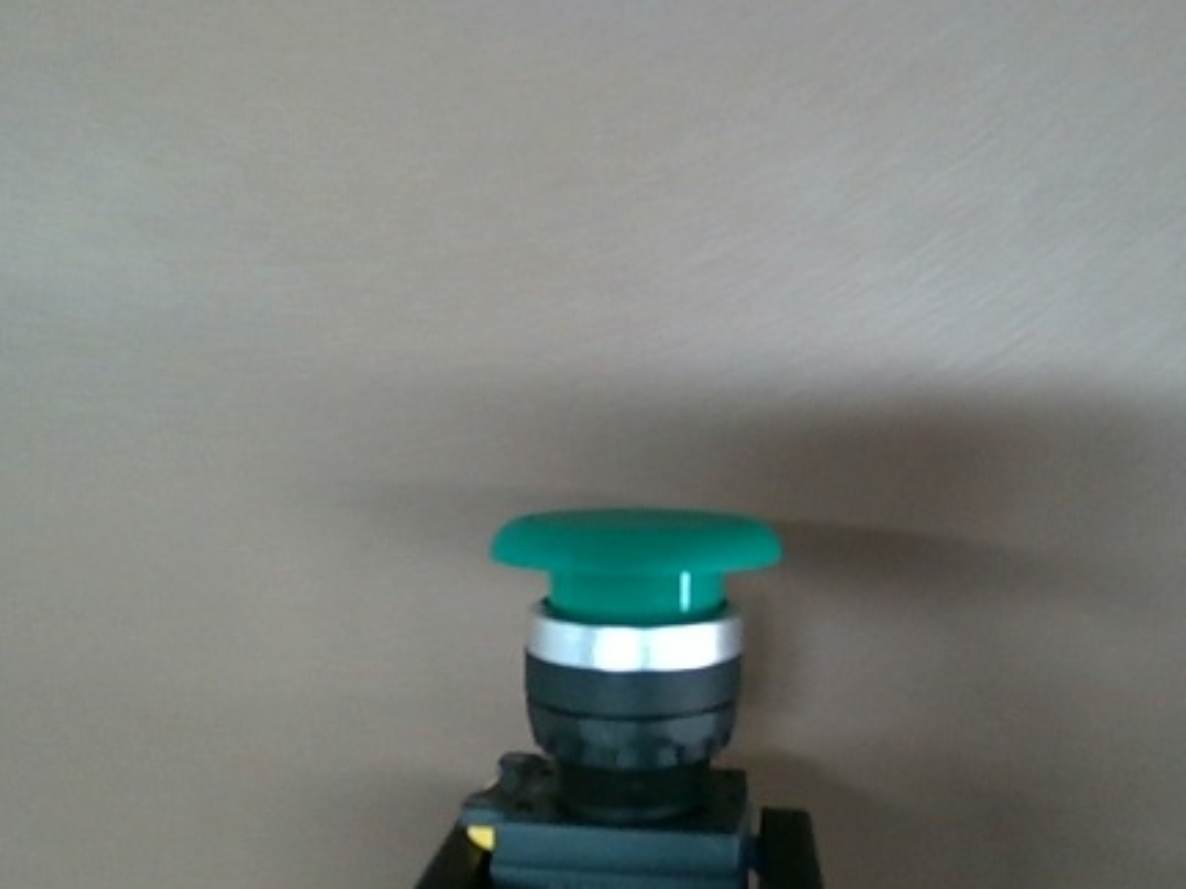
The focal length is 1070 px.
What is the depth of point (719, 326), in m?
0.168
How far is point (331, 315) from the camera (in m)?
0.181
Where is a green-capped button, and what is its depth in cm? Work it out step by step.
Location: (626, 565)
Edges: (513, 566), (766, 566)
Apparent span = 766 − 513 = 253 px
Physical span ≈ 3.4 cm
Distance = focal length × physical span ÷ apparent span = 1070 × 3.4 ÷ 253 = 14.4 cm
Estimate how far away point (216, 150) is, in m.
0.182
